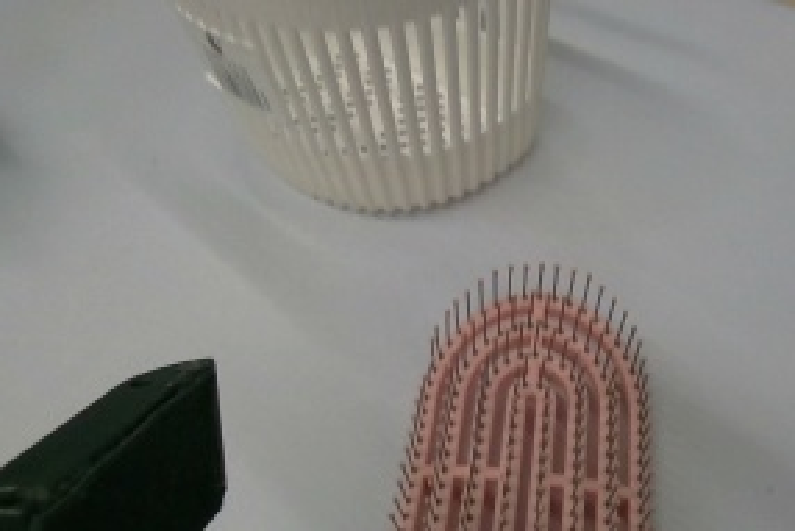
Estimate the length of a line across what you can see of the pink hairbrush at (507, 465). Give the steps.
Real span ≈ 7.3 cm
Opposite edges: (404, 465), (649, 465)
Span in the image = 649 - 404 = 245 px
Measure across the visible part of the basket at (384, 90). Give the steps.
Real span ≈ 11.5 cm
Opposite edges: (234, 105), (537, 105)
Span in the image = 537 - 234 = 303 px
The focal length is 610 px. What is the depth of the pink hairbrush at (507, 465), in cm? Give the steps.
Distance = focal length · real span / span in the image = 610 · 7.3 / 245 = 18.2 cm
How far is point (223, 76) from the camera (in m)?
0.216
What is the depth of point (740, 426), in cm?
18.8
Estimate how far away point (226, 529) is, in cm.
18.4
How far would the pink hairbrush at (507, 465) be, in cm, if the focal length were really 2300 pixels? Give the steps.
Distance = focal length · real span / span in the image = 2300 · 7.3 / 245 = 68.5 cm
